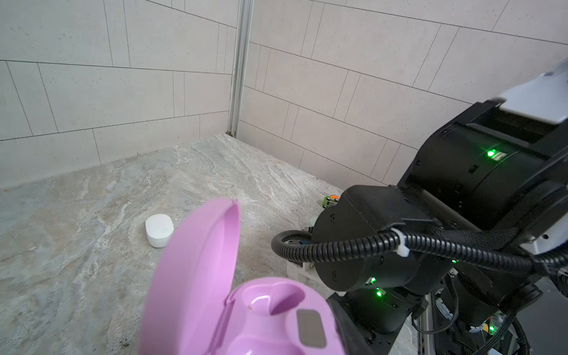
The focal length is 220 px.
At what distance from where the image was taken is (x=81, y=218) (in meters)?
0.365

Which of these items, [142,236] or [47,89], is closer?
[142,236]

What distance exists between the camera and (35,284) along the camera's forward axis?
0.839 ft

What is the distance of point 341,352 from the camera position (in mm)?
59

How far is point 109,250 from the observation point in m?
0.324

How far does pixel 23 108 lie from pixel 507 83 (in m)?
0.977

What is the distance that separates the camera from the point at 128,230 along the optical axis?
0.366 metres

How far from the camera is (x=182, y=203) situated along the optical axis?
0.465m

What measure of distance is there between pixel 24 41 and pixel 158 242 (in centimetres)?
39.8

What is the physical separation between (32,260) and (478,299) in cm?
64.7

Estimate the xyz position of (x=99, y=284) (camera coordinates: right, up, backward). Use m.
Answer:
(-0.242, -0.131, -0.275)

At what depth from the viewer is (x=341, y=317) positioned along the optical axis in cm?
7.1

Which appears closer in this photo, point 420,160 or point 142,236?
point 420,160

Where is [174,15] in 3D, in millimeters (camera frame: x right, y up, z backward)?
(-280, 388, -558)

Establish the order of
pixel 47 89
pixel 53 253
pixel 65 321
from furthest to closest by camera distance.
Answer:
pixel 47 89, pixel 53 253, pixel 65 321

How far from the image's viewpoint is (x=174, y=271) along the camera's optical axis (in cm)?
6.2

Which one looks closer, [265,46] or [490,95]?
[490,95]

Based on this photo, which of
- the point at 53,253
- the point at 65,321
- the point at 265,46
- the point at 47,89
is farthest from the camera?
the point at 265,46

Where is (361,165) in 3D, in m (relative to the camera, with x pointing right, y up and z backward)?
(0.249, 0.034, -0.707)

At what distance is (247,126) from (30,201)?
2.098 feet

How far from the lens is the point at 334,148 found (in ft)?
2.405

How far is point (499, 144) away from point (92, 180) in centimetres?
63.5

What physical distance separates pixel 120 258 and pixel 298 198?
396 mm
